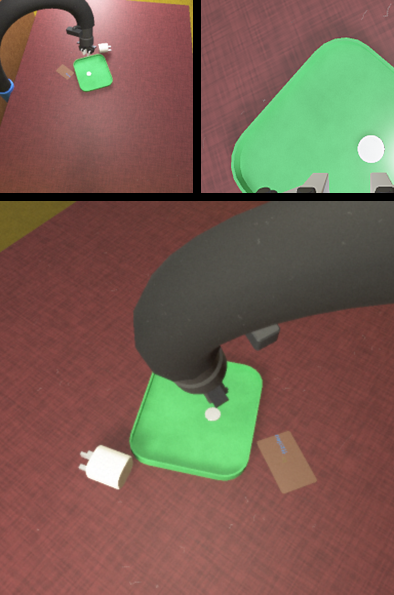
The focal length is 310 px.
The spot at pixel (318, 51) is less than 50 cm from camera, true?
yes
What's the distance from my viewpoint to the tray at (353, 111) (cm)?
27.0 cm
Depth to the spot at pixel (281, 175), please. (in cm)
28.9 cm
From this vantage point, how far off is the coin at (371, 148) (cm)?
25.4 cm
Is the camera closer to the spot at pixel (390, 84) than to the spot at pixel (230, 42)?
yes
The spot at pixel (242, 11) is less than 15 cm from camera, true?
no
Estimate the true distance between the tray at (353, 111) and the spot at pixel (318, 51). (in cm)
6.3 cm
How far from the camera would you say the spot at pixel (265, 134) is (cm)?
30.4 cm
